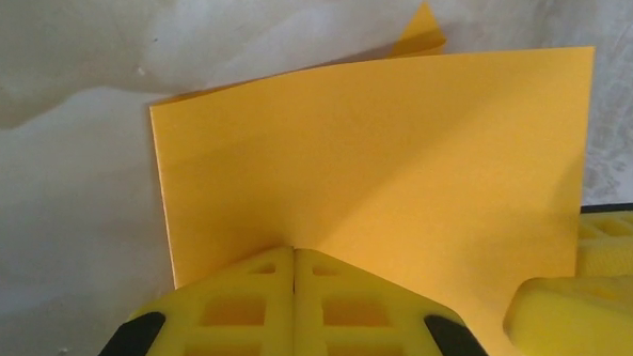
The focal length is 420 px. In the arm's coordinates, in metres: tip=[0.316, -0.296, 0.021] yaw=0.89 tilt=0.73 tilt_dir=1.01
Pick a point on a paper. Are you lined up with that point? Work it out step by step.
Paper: at (429, 171)
Where the gripper would land if lowered vertically: (278, 257)
Gap right in the picture ≈ 0.036 m
Gap up in the picture ≈ 0.015 m
Picture right, in the arm's axes = (cos(yaw), sin(yaw)) = (cos(0.89), sin(0.89)) = (0.629, 0.777)
Picture up, in the arm's axes = (-sin(yaw), cos(yaw)) = (-0.777, 0.629)
Move = gap right · picture right + gap up · picture up = 0.036 · (0.629, 0.777) + 0.015 · (-0.777, 0.629) = (0.011, 0.037) m
Target = tip + move = (0.316, -0.296) + (0.011, 0.037) = (0.327, -0.259) m
Length of the move = √(0.011² + 0.037²) = 0.039 m
Lined up (within 0.02 m)? 0.039 ≥ 0.02, so no
